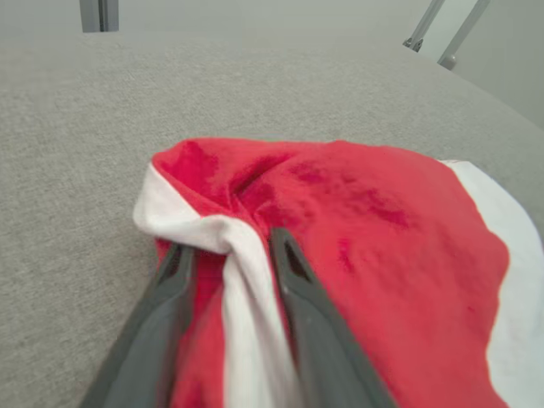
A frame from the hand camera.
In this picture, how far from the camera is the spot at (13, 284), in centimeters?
10.6 centimeters

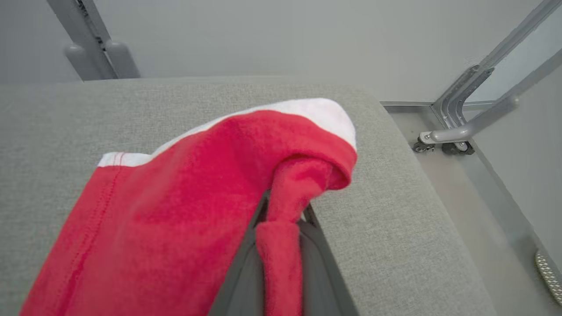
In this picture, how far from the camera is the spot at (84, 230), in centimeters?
13.4 centimeters

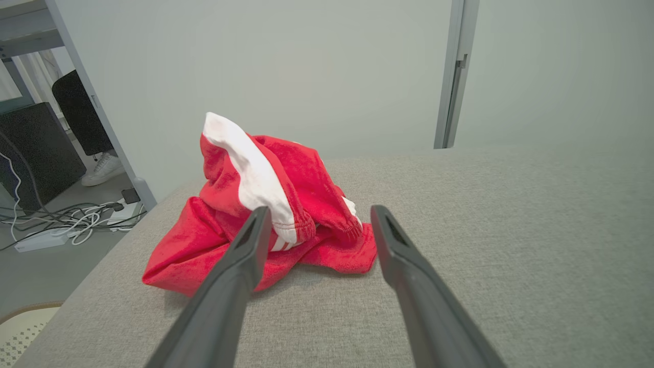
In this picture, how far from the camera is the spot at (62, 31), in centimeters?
57.2 centimeters

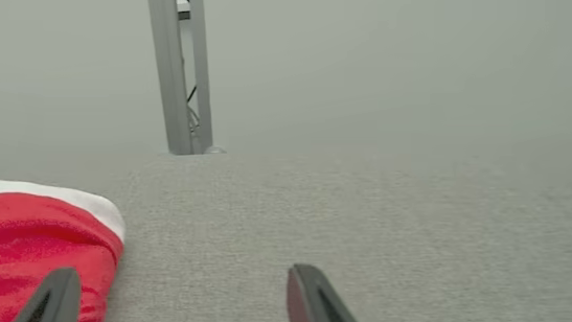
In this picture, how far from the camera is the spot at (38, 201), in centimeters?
25.0 centimeters

